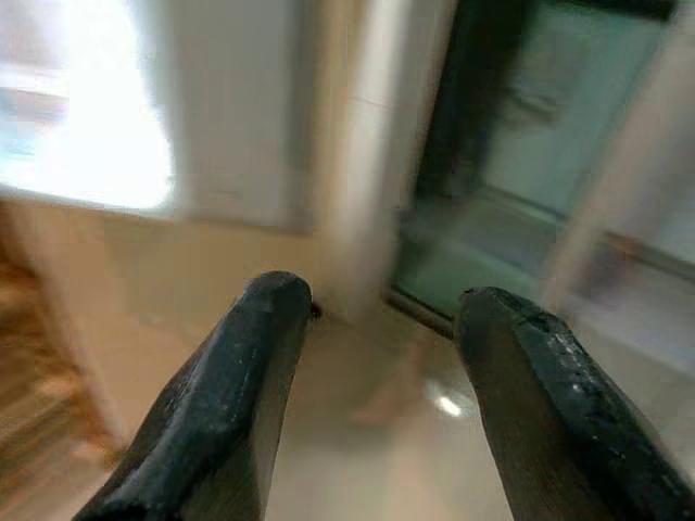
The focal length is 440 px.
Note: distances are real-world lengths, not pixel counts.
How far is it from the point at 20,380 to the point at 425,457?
689mm

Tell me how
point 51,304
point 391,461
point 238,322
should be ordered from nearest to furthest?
point 238,322, point 51,304, point 391,461

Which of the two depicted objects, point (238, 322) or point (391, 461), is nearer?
point (238, 322)

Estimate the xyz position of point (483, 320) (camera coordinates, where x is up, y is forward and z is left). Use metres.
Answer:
(-0.013, 0.087, -0.027)

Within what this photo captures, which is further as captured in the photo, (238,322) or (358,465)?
(358,465)

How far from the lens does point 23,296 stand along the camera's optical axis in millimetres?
569

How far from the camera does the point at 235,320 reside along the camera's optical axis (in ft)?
0.229

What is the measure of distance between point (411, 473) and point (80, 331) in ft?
2.050

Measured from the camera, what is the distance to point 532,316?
0.076 metres

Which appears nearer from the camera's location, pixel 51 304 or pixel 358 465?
pixel 51 304

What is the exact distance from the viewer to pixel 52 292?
0.569 m

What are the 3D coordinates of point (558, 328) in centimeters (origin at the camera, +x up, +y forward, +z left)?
(-1.2, 7.4, -3.5)

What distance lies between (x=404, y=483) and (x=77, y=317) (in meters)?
0.641

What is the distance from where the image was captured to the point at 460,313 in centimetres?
10.3

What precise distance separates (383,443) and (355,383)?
129 millimetres

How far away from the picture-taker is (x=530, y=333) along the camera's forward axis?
0.071 m

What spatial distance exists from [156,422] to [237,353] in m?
0.013

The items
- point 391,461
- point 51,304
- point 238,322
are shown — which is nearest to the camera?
point 238,322

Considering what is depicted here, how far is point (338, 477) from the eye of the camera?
870 mm

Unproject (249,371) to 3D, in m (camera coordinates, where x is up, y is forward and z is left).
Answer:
(-0.016, 0.062, 0.014)

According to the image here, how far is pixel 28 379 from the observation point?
699mm

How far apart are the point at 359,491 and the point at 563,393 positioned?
36.35 inches

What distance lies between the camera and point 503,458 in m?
0.078
